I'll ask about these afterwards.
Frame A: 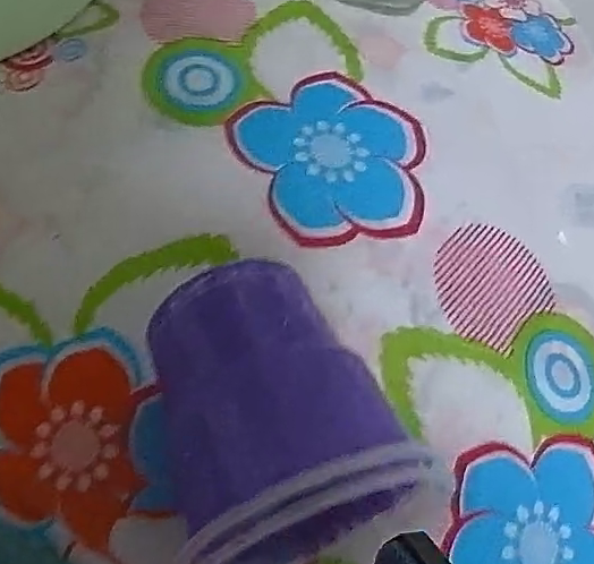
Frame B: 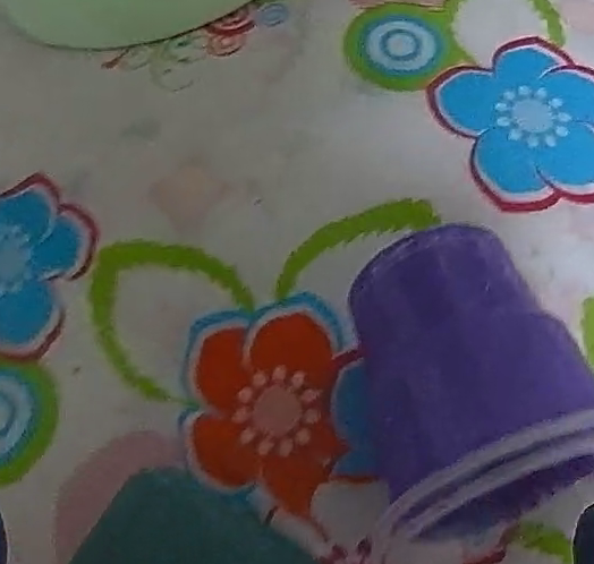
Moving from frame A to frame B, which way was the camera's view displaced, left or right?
left

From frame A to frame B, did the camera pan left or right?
left

